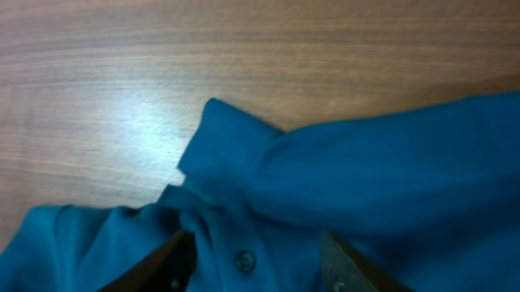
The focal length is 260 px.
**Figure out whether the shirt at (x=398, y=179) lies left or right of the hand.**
Right.

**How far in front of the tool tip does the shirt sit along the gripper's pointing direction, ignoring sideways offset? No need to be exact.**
4in.

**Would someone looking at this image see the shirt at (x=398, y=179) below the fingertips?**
No.

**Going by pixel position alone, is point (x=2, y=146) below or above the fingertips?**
Above.

